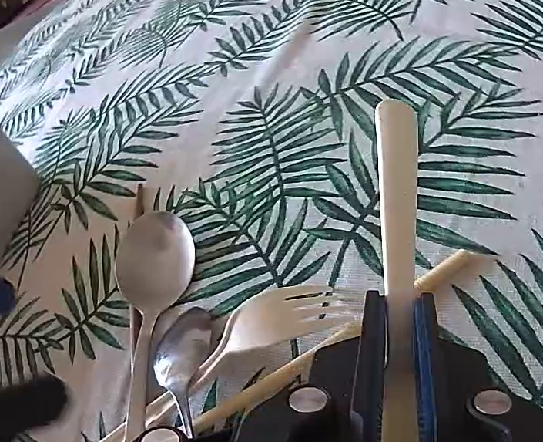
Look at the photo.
Work out how far the white spoon at (397, 203) is from the camera's viewpoint. Use meters. Just the number. Answer: 0.131
Work out how far point (159, 312) is from the camera's viewpoint. Use meters. Just the number. Answer: 0.216
Work out how far the palm-leaf cloth at (478, 41) is from the camera's viewpoint. Use meters. Just the number. Answer: 0.243
Work out how far point (78, 116) is from the camera's viewpoint. Use meters. Just the number. Answer: 0.388
Work out how far point (397, 63) is from the camera's viewpoint. Use meters. Just the number. Answer: 0.259
Work out how far point (57, 386) is from the camera's viewpoint. Use meters. Just the number. Answer: 0.215
Looking at this photo, what's the depth of point (108, 385)? Use meters. Just the number. Answer: 0.202
